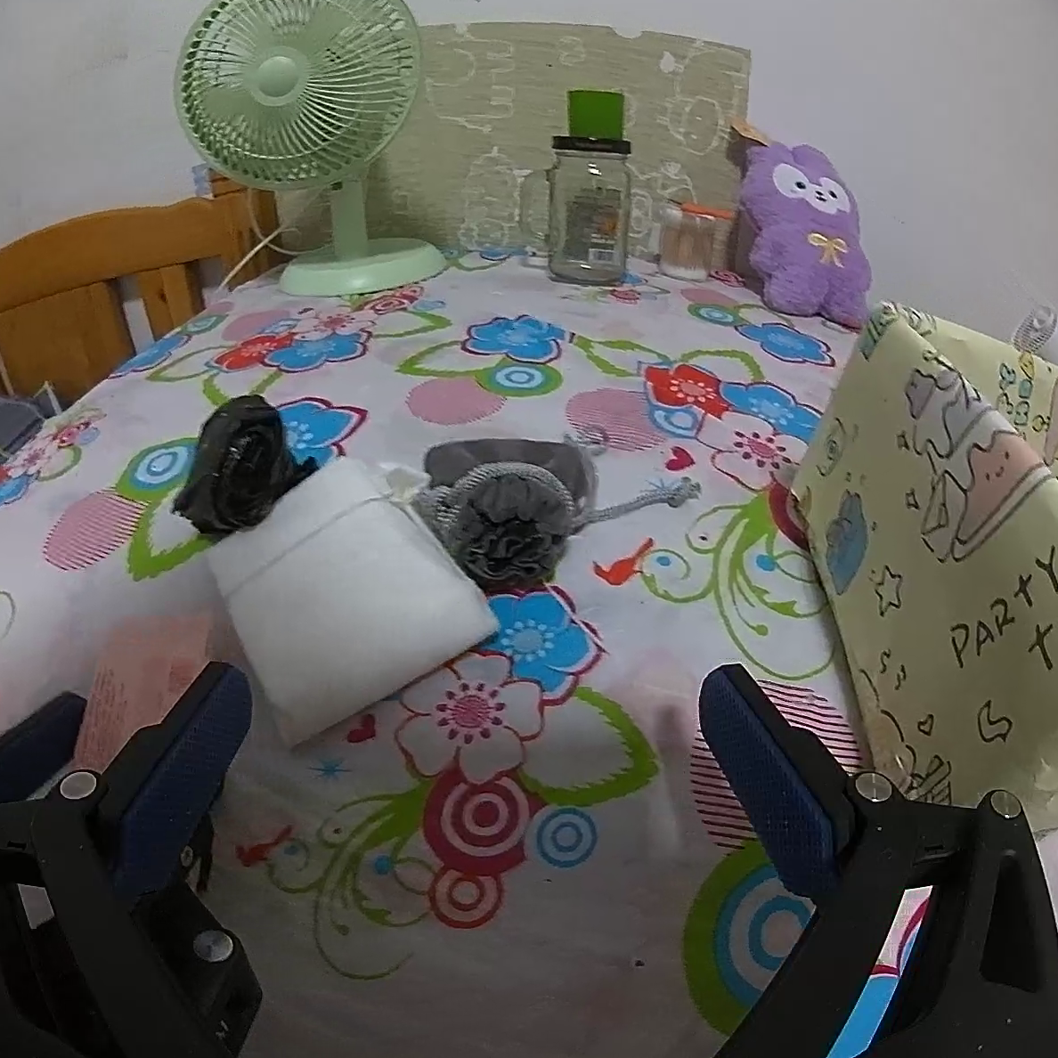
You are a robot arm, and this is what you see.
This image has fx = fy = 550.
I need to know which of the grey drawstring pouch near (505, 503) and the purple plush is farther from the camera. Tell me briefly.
the purple plush
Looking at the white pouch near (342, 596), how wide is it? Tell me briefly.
About 2.7 in, judging by the image.
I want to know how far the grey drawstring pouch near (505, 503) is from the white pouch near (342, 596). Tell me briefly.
They're about 2.2 in apart.
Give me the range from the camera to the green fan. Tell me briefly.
Estimated at 11.8 in.
